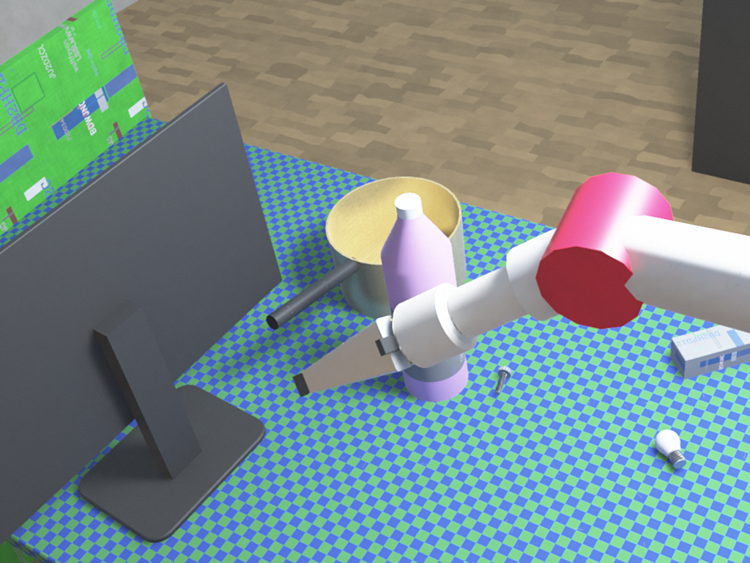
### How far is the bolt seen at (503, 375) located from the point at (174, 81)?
7.8 feet.

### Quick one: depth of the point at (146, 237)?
4.0 feet.

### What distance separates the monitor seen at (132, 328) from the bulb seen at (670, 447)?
2.2 feet.

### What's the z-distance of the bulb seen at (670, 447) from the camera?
4.1 feet.

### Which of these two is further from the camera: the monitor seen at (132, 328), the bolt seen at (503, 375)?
The bolt.

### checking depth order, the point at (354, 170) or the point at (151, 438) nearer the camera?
The point at (151, 438).

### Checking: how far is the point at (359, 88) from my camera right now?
10.7 feet.

